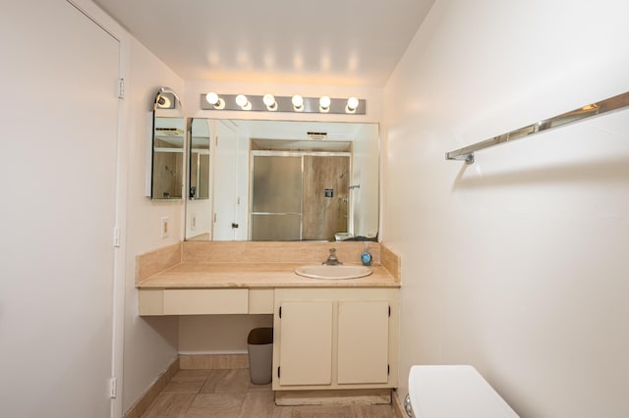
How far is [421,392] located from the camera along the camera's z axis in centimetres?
71

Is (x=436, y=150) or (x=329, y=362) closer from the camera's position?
(x=436, y=150)

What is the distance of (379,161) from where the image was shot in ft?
7.34

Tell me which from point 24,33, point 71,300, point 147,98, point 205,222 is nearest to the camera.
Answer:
point 24,33

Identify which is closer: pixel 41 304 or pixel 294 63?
pixel 41 304

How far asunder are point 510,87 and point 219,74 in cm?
189

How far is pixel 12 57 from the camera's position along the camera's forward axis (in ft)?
3.13

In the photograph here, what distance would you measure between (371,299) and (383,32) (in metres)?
1.52

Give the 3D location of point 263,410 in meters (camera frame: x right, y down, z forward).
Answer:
(-0.31, 1.25, 1.77)

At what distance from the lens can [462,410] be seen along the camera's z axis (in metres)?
0.65

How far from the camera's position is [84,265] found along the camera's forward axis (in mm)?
1275

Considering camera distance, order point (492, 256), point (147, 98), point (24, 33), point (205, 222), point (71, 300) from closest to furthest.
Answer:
point (492, 256) → point (24, 33) → point (71, 300) → point (147, 98) → point (205, 222)

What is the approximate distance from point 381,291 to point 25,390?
5.34 ft

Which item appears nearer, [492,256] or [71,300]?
[492,256]

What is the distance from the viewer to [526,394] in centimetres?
69

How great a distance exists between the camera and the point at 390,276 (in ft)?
6.20

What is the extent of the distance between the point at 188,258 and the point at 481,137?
2.06 metres

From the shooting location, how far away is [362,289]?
1.75 m

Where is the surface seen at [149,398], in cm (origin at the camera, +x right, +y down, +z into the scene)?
(-102, 117, 177)

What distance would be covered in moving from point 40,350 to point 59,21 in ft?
4.17

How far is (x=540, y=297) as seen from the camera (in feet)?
2.14

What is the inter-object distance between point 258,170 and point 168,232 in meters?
0.79

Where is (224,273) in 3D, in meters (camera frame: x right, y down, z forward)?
(-0.60, 0.43, 1.92)
